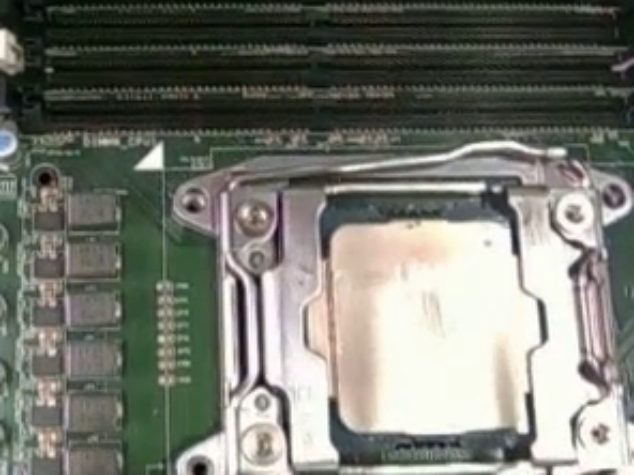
Query: Compute the norm of the vector from the socket located at 240,322 to pixel 397,56. I need it in centimetres. A rough figure will do. Reply in plain English.
Result: The straight-line distance between the socket located at 240,322 and pixel 397,56 is 7cm.
Query: Compute the norm of the vector from pixel 425,307 to pixel 151,351. I need it in centimetres. A rough figure will do. Reply in plain English.
Result: The straight-line distance between pixel 425,307 and pixel 151,351 is 6cm.
Query: Compute the norm of the vector from pixel 324,35 to the cpu located at 420,322. I need it in centimetres. A rough figure will do. Reply in plain English.
Result: The straight-line distance between pixel 324,35 and the cpu located at 420,322 is 7cm.
Query: Compute the norm of the vector from pixel 61,7 to pixel 363,251. I need it in centimetres. A rough figure will do. Reply in plain English.
Result: The straight-line distance between pixel 61,7 and pixel 363,251 is 9cm.
Query: What's the camera's distance to the socket located at 240,322 (centimetres)? A rough figure will do. Reply in plain English.
Result: Relative to the camera, the socket located at 240,322 sits at a depth of 18cm.
Query: Is the gap between the camera and the cpu located at 420,322 smaller than 10cm?
Result: No
Query: Distance of pixel 397,56 from the lens (centimetres)? A rough figure will do. Reply in plain English.
Result: Pixel 397,56 is at a depth of 20cm.
